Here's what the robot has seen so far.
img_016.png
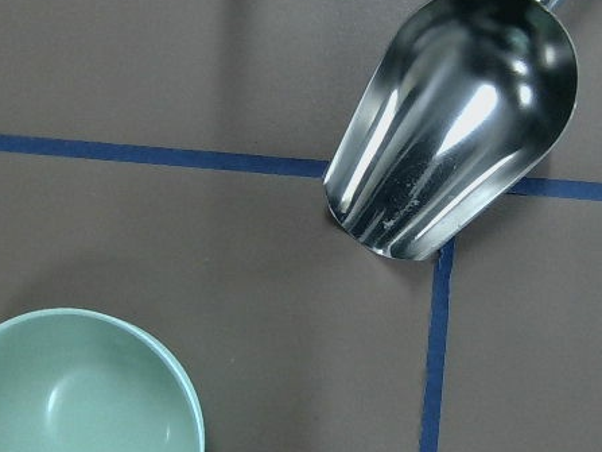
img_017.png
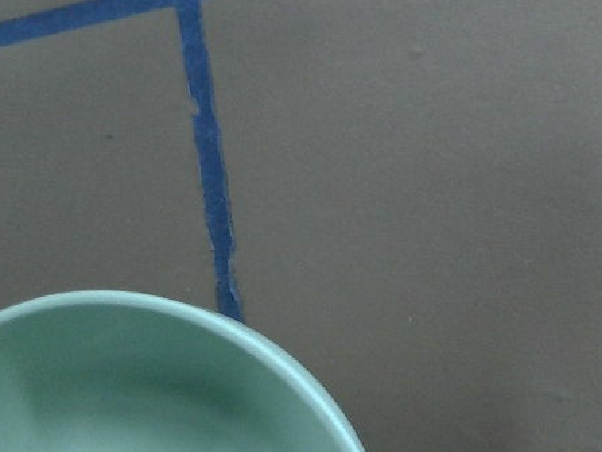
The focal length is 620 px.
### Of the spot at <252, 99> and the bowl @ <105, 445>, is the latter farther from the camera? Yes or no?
no

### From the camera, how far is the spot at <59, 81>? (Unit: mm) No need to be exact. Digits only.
245

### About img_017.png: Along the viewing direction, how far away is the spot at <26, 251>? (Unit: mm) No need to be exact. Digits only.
244

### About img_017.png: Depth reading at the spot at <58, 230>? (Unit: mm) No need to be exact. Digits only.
242

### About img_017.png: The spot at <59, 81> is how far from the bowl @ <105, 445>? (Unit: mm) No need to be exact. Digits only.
137

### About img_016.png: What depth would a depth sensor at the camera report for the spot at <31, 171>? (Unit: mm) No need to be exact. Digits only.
369

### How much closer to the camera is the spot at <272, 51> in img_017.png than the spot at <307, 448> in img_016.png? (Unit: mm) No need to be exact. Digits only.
119

